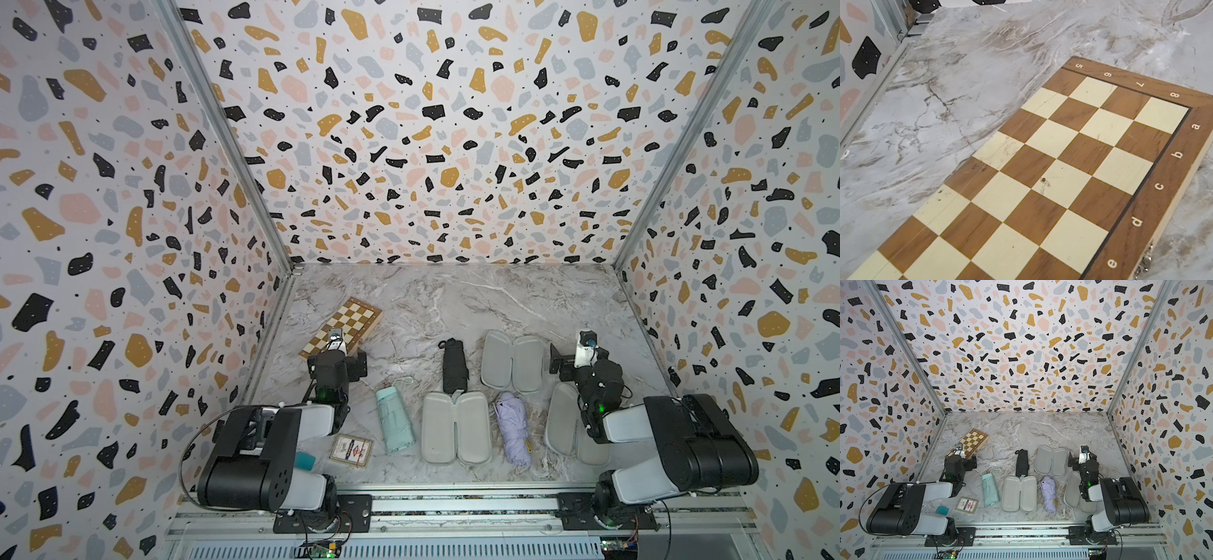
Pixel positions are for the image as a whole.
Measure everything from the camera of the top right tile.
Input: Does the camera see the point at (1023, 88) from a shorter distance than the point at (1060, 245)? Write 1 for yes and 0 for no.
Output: 0
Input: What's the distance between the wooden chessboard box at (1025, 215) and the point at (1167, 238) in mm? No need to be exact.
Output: 85 mm
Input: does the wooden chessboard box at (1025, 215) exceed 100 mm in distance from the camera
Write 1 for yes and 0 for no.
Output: 1
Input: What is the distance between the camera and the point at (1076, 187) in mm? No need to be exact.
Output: 174 mm
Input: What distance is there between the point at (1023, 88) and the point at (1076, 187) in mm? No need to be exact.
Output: 146 mm
